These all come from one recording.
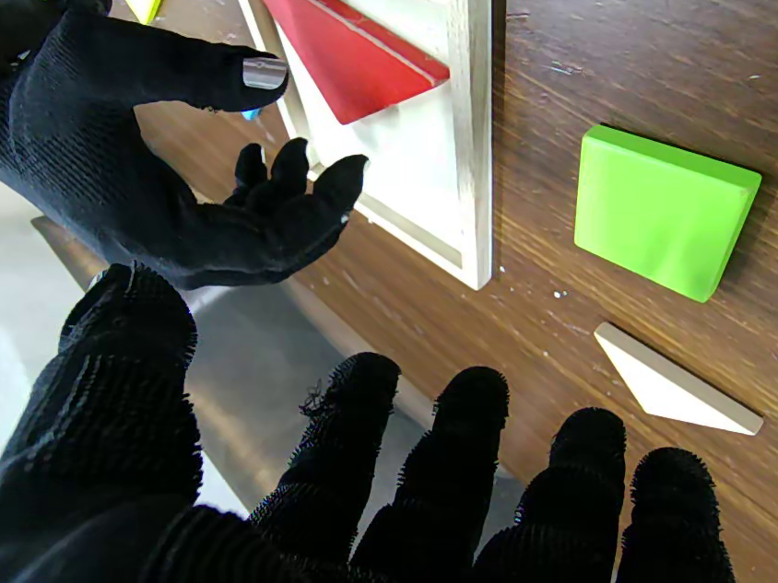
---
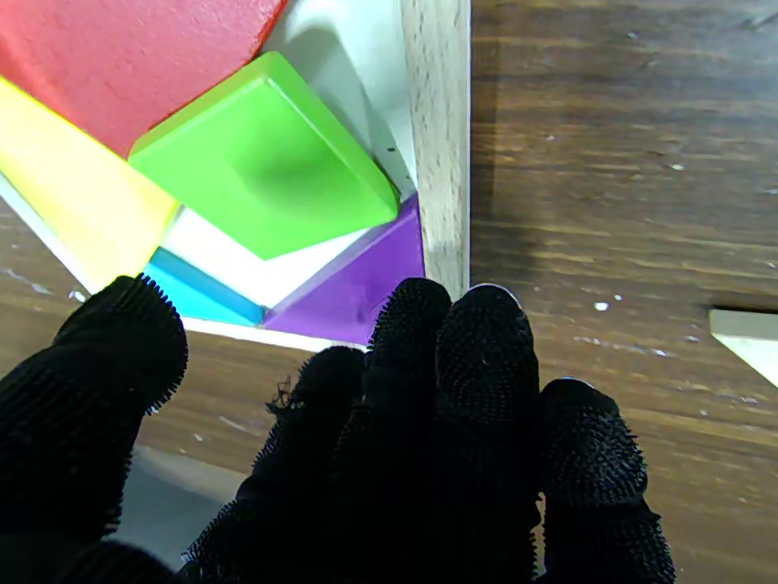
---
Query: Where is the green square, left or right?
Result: left
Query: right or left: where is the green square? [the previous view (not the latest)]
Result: right
